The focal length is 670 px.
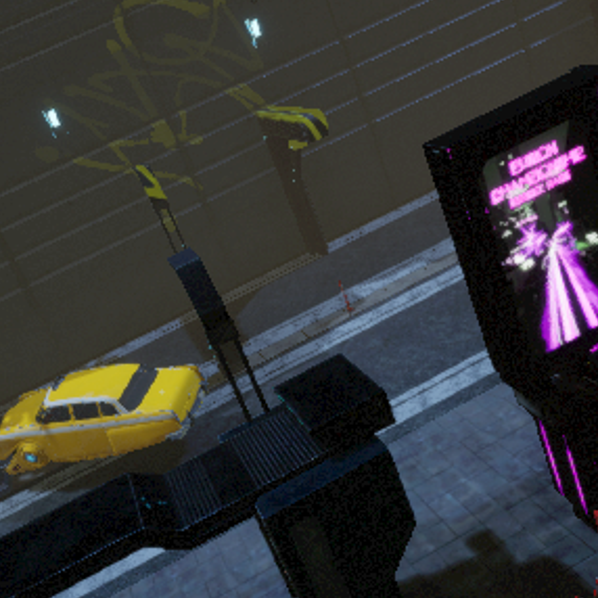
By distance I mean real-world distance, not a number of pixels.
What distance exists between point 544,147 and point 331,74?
1388 centimetres

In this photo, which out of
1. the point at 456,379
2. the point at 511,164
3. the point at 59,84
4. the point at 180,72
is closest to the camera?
the point at 511,164

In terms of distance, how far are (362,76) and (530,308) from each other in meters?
14.2

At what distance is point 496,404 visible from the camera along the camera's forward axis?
1338 cm

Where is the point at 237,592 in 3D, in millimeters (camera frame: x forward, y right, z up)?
(11325, -1088, -4609)

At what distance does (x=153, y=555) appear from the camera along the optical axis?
41.2 feet

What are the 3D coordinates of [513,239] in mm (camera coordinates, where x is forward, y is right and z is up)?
(8431, 2432, 762)

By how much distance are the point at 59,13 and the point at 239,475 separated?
14.6m

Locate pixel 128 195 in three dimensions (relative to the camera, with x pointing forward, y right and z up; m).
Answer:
(19.30, -5.13, 3.13)

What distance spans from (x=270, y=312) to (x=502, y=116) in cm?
1218

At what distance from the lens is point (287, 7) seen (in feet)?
64.6

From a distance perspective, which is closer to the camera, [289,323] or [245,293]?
[289,323]

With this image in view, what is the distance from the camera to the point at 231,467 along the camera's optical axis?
324 inches

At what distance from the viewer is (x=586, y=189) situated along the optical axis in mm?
8615

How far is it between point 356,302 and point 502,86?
10.3m

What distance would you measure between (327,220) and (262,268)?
2671mm

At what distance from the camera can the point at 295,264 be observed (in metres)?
21.8

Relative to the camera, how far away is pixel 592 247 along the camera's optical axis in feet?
29.3

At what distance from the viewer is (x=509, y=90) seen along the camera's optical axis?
928 inches

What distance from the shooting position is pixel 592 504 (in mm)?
9910

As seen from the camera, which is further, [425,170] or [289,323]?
[425,170]

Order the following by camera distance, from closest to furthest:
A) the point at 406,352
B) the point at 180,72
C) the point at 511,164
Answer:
the point at 511,164, the point at 406,352, the point at 180,72
